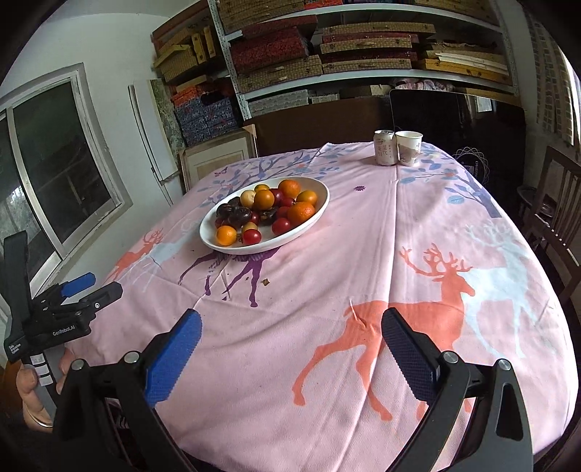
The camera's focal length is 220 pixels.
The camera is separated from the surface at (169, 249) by 0.446 metres.
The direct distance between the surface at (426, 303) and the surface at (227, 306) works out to 0.251 metres.
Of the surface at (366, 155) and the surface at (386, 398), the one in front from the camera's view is the surface at (386, 398).
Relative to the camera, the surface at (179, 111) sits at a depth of 1.383 metres.
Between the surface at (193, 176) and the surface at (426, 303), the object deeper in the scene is the surface at (193, 176).
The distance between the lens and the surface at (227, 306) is 0.287 metres.
